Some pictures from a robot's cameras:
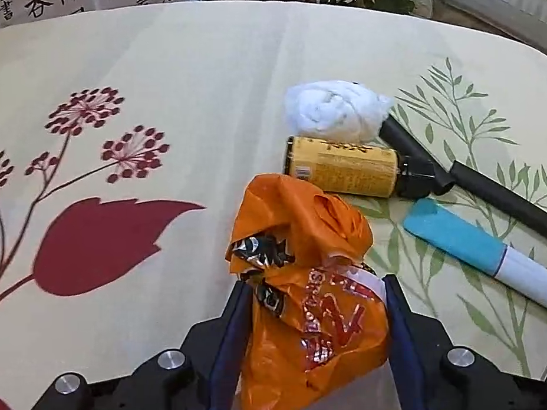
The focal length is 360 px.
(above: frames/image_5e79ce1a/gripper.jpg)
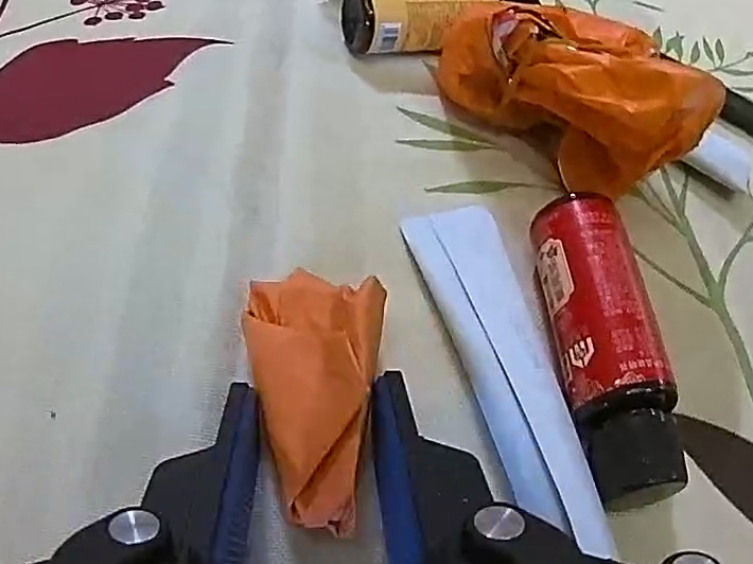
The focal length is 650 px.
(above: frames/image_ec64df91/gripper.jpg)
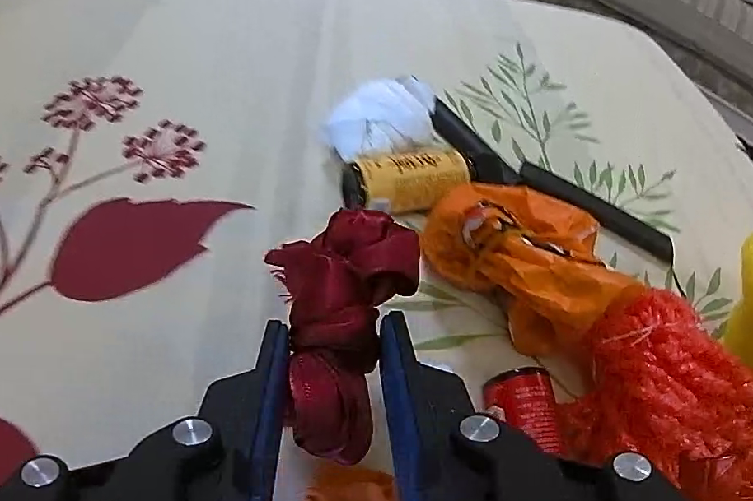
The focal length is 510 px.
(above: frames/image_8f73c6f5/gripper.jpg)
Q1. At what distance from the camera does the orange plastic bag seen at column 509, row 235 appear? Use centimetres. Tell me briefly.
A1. About 15.8 centimetres from the camera.

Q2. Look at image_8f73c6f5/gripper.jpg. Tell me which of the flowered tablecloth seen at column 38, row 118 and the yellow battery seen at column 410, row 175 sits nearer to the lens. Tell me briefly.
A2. It looks like the yellow battery is nearer.

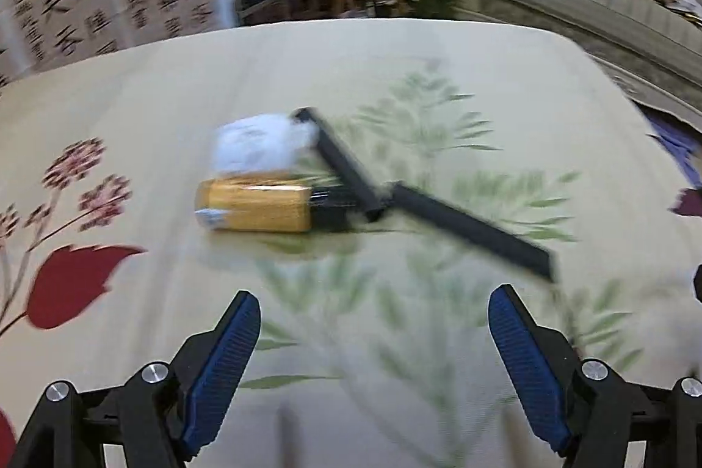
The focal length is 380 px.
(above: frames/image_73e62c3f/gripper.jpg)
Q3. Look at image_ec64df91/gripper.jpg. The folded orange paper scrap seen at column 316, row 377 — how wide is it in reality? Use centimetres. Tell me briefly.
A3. It's about 2.1 centimetres across.

